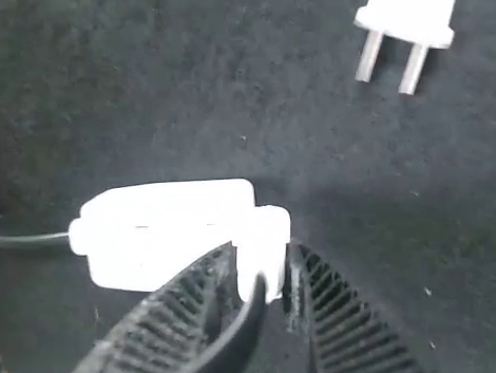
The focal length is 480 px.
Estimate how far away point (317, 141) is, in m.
0.148
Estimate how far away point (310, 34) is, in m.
0.141
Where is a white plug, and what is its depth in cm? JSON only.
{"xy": [412, 0], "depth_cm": 12.8}
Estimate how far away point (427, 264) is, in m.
0.154
